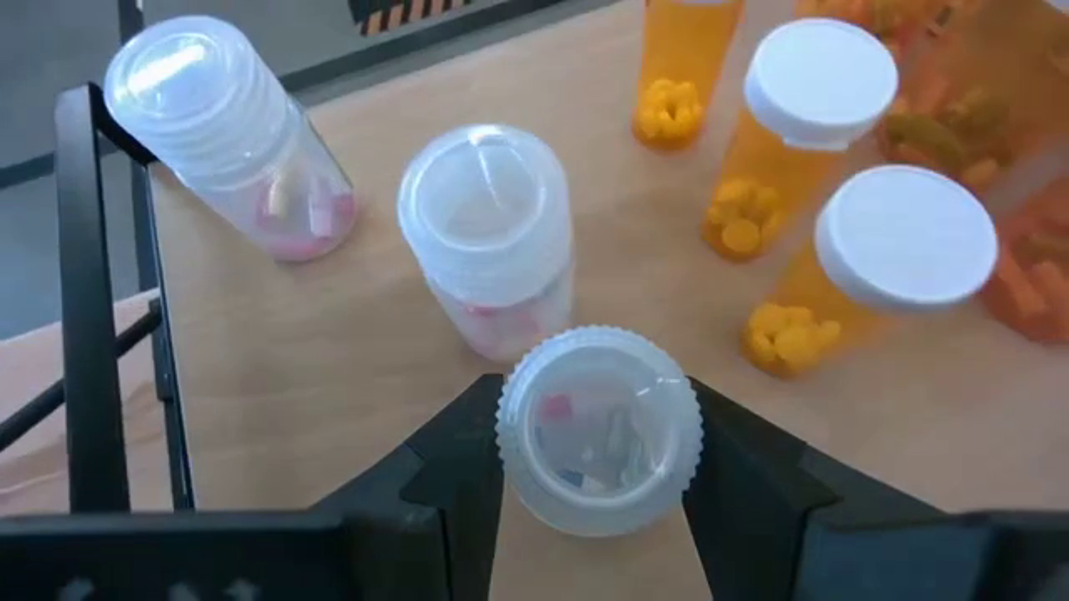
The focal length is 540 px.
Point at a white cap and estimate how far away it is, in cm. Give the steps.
Position in the image: (822, 75)
Endpoints: (763, 38), (874, 124)
Apparent size = sqrt((874 - 763)^2 + (124 - 38)^2) = 140 px
Real size ≈ 2.6 cm
Depth = focal length * real size / apparent size = 540 * 2.6 / 140 = 10.0 cm
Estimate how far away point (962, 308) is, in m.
0.144
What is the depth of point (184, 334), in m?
0.155
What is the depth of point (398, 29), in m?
1.538
